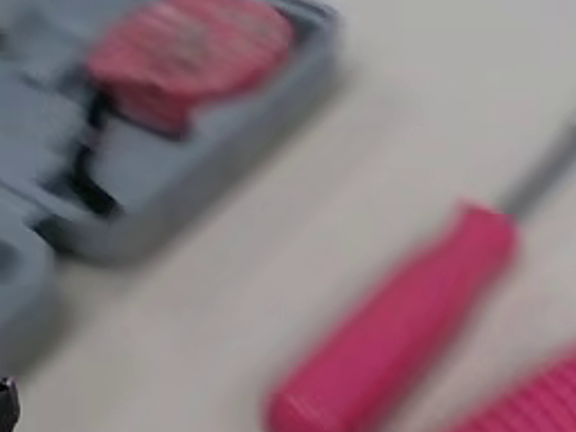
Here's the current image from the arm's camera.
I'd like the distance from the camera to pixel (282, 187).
25.3 centimetres
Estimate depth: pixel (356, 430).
18.3 centimetres
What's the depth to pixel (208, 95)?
26.1 centimetres
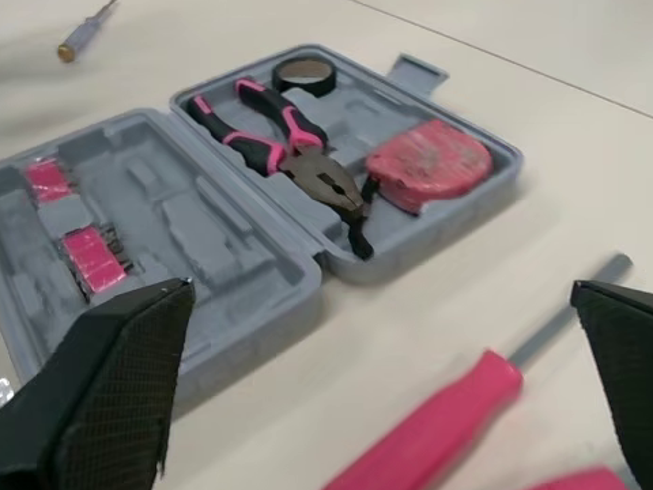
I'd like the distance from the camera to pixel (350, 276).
24.0 centimetres
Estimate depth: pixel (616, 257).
23.3 centimetres
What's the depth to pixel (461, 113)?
33.8 centimetres
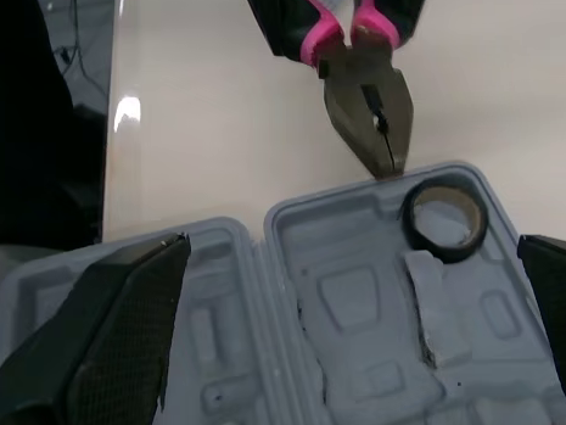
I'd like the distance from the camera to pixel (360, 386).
20.4 centimetres
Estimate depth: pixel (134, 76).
32.8 centimetres
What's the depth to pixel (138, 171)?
28.6 centimetres
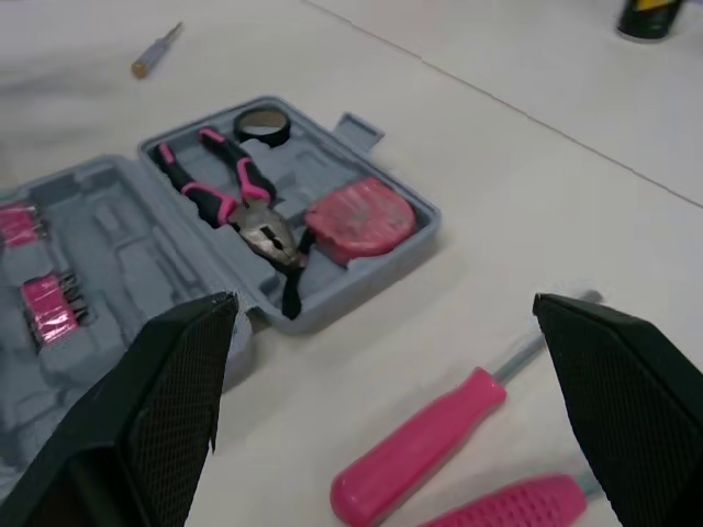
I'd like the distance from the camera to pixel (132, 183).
27.8 centimetres
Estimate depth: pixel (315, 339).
21.6 centimetres
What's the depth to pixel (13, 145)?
34.2 centimetres
